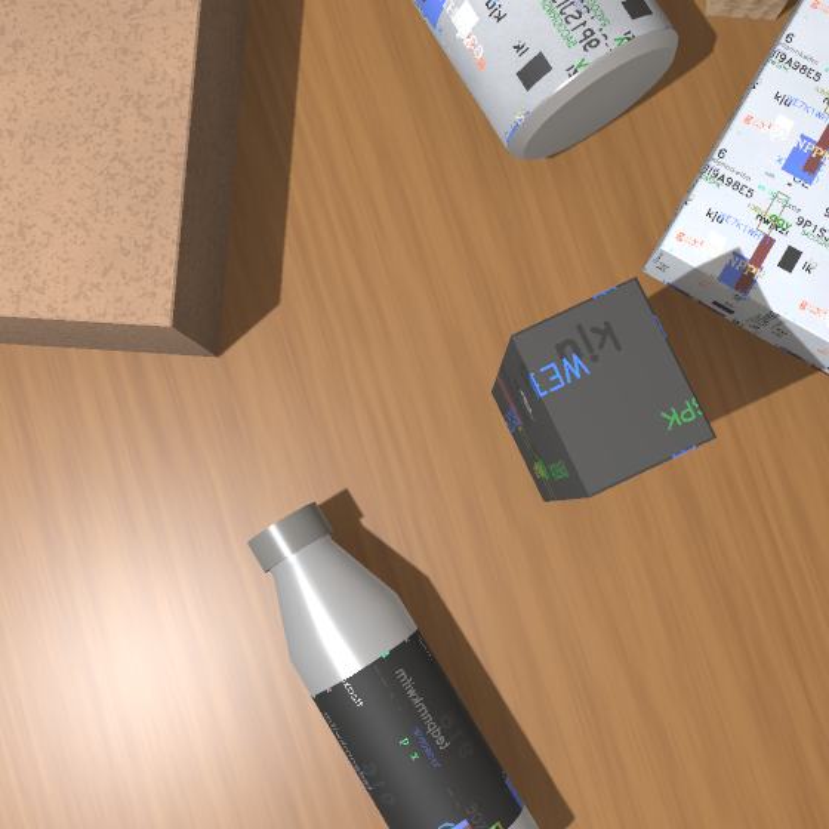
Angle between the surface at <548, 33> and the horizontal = 20°
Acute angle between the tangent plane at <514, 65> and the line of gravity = 46°
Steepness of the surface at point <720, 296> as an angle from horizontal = 90°
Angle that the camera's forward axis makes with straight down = 5°
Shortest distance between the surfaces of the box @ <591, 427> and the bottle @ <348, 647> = 6.7 centimetres
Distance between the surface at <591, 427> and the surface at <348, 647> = 14.0 centimetres
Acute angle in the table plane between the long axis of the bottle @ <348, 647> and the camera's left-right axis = 58°
